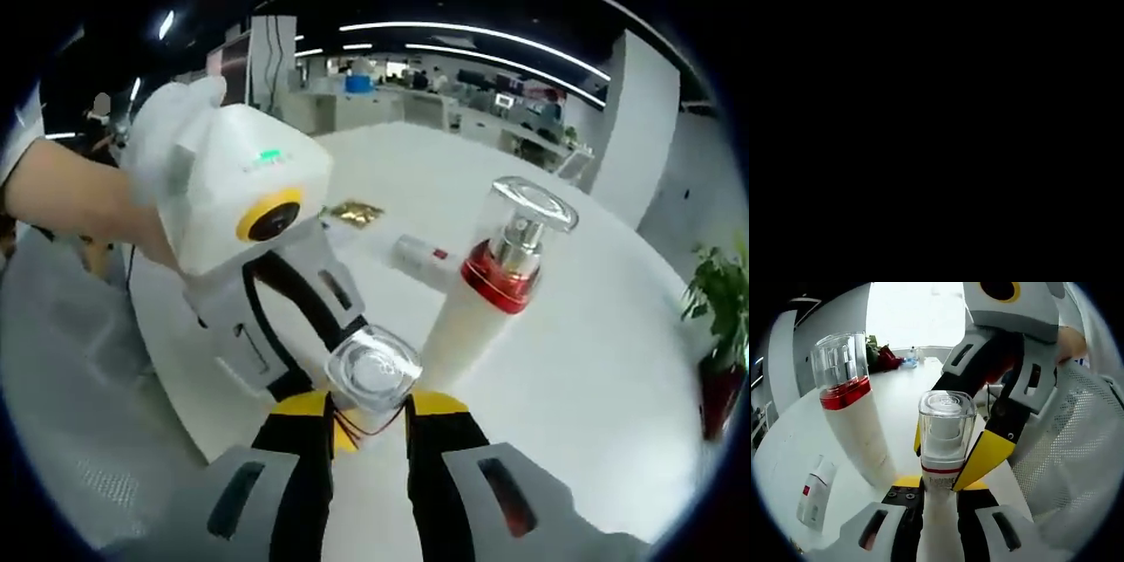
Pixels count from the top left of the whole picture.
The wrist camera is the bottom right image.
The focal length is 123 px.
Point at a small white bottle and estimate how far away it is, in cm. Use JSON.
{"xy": [945, 435], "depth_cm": 6.4}
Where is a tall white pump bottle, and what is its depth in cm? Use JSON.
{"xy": [853, 413], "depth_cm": 6.6}
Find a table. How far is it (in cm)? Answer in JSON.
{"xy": [900, 387], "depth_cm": 43.8}
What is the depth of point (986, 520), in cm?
4.4
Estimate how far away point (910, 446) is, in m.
0.196
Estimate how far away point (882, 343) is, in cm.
172.1
